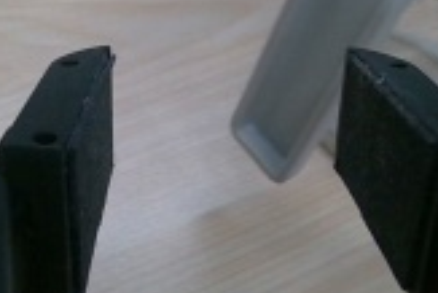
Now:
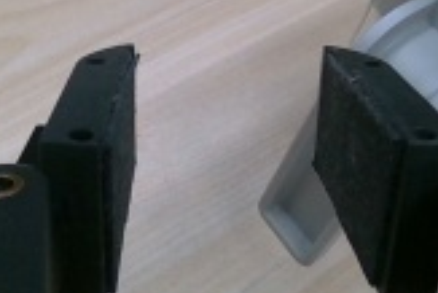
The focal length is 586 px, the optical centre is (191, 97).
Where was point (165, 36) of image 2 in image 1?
hidden
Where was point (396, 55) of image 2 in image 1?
moved
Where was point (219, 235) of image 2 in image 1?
out of view
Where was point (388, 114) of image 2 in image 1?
on the gripper
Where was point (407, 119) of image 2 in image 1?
on the gripper
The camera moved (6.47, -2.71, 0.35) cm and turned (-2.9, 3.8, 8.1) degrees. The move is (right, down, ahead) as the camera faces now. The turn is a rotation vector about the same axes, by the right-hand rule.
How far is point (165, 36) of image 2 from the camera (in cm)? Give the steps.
Match in image 1: hidden, so can't triangulate
Estimated depth: about 23.4 cm
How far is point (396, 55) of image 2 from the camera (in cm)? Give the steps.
Match in image 1: it moved, so can't triangulate
Estimated depth: about 12.1 cm
